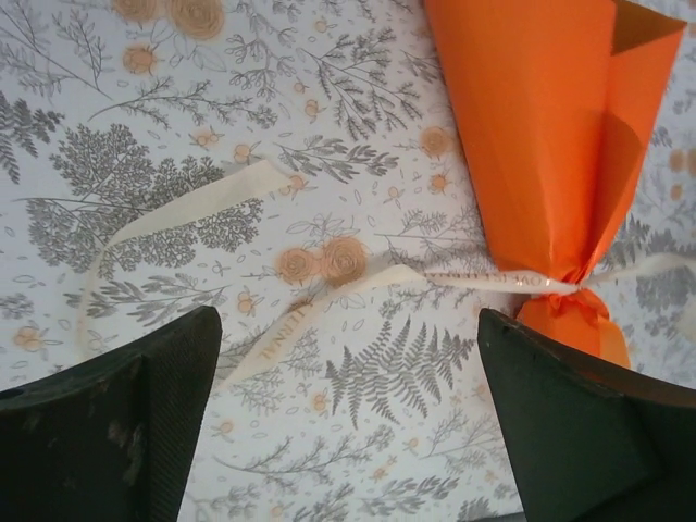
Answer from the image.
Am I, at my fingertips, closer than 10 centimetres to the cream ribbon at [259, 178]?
No

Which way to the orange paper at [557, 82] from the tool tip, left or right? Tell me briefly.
Right, no doubt.

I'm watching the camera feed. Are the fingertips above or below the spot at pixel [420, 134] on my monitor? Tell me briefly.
In the shot, the fingertips are below the spot at pixel [420, 134].

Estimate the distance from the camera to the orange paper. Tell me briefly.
About 31.2 centimetres.

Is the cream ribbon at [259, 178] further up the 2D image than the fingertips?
Yes.

